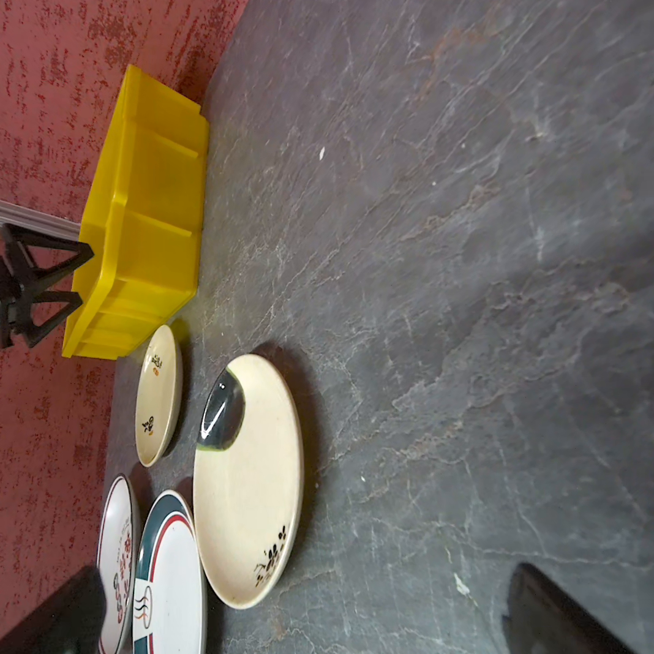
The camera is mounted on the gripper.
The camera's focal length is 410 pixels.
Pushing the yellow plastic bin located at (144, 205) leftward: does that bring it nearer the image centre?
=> No.
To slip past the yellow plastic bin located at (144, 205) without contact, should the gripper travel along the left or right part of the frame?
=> Right.
